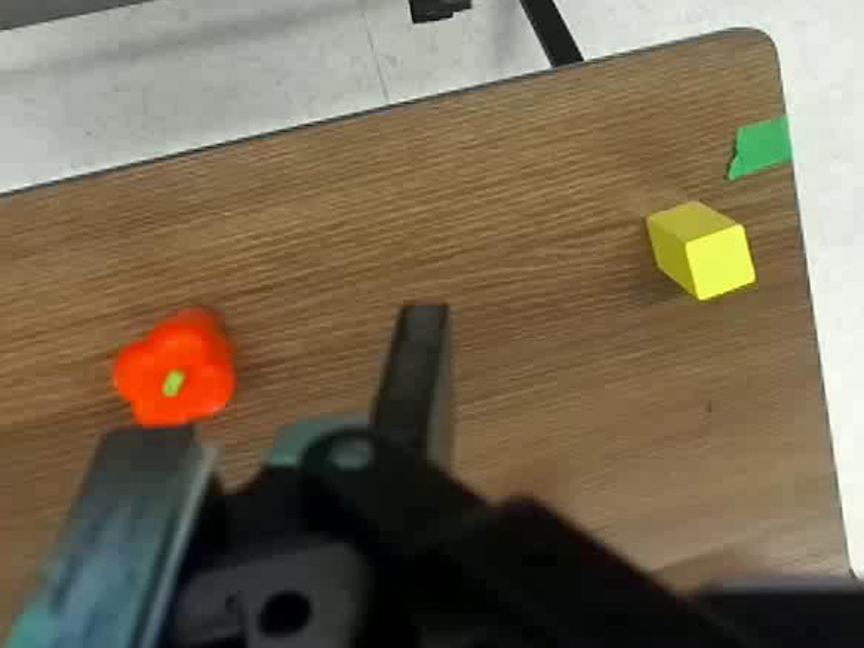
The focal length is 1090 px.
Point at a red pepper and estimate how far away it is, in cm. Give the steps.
Position in the image: (175, 367)
Edges: (153, 328), (198, 419)
Span in the image = sqrt((198 - 153)**2 + (419 - 328)**2) = 102 px
Actual span ~ 4.3 cm
Distance = focal length * actual span / span in the image = 1090 * 4.3 / 102 = 46.0 cm
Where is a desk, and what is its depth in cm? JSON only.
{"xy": [498, 223], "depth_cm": 53.5}
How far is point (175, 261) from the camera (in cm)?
50.8
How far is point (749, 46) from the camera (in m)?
0.541
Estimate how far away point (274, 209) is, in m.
0.512
